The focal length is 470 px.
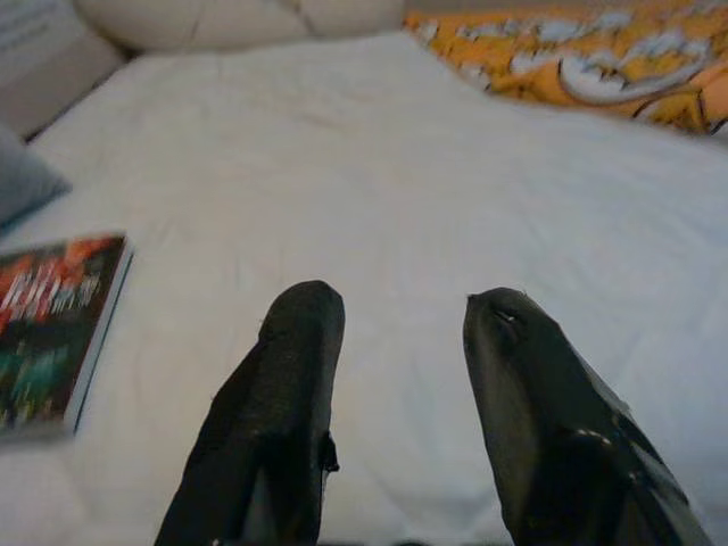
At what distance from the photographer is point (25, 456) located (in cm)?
29.4

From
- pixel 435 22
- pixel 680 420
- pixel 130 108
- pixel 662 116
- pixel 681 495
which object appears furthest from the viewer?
pixel 435 22

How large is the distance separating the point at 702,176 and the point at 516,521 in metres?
0.582

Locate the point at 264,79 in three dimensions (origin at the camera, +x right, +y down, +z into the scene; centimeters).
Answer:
(-20.1, -37.7, 88.7)

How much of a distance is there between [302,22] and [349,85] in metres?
0.403

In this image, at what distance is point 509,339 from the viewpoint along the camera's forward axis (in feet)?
0.254

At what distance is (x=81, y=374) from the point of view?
12.90 inches

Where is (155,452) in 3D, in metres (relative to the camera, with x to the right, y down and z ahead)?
(-0.137, 0.112, 0.296)

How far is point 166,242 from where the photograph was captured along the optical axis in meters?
0.463

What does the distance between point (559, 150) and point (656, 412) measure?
14.66 inches

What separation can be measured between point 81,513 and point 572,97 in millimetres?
732

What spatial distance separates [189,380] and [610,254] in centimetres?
37.0

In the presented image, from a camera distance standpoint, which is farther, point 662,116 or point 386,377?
point 662,116

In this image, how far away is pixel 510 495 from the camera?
73 mm

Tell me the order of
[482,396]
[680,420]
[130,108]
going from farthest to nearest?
[130,108] > [680,420] > [482,396]

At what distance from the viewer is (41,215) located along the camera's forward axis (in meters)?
0.514

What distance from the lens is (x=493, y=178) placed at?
53.9 centimetres

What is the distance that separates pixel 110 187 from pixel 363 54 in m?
0.643

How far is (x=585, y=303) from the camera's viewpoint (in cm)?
37.7

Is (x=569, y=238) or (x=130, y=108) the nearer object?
(x=569, y=238)

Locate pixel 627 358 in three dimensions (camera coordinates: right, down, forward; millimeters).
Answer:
(187, 60, 337)

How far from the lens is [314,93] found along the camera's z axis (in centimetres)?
81.8

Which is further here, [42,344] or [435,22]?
[435,22]
